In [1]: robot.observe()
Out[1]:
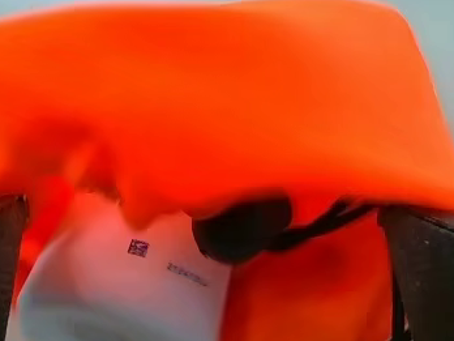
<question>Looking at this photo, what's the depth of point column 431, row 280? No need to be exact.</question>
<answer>9 cm.</answer>
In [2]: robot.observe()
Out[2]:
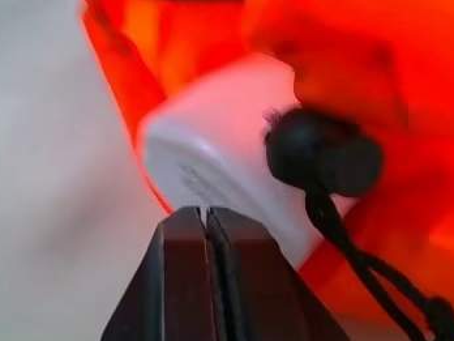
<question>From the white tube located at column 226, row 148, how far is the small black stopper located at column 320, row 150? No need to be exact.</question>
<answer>2 cm.</answer>
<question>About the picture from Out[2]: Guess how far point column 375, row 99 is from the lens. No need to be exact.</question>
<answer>8 cm.</answer>
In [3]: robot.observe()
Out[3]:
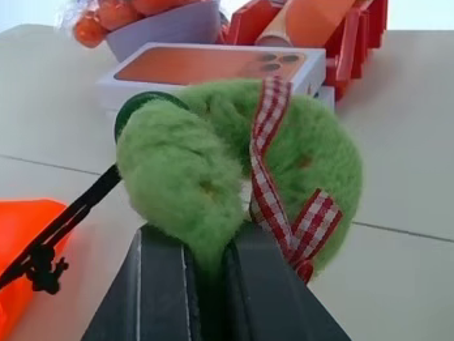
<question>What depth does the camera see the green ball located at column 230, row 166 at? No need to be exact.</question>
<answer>9 cm.</answer>
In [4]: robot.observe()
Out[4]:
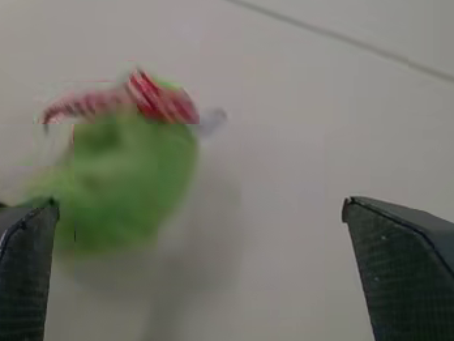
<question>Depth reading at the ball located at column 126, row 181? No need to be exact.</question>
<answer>14 cm.</answer>
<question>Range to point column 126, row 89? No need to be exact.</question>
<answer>16 cm.</answer>
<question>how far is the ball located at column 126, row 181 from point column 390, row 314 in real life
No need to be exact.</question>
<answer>8 cm.</answer>
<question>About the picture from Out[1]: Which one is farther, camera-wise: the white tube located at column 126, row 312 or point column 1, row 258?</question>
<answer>The white tube located at column 126, row 312.</answer>
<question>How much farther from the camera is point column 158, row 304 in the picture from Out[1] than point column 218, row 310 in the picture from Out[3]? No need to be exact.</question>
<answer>3 cm.</answer>
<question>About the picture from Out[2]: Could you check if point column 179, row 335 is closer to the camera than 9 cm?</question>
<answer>Yes.</answer>
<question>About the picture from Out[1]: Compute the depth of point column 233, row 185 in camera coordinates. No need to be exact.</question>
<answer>9 cm.</answer>
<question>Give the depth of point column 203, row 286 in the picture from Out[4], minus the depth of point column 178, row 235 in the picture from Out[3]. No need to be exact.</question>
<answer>8 cm.</answer>
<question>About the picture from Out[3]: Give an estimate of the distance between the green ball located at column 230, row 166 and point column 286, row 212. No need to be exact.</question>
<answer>2 cm.</answer>
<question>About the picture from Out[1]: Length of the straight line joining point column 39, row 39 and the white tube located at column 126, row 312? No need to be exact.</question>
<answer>6 cm.</answer>
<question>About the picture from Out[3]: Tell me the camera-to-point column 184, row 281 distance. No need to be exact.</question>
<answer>7 cm.</answer>
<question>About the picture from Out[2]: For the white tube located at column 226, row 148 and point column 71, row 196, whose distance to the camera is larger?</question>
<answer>Point column 71, row 196.</answer>
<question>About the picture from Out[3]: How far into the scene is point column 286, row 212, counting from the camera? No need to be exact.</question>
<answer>10 cm.</answer>
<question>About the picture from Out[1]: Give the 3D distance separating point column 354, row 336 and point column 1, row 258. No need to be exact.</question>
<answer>9 cm.</answer>
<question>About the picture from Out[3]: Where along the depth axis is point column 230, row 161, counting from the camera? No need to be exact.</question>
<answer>9 cm.</answer>
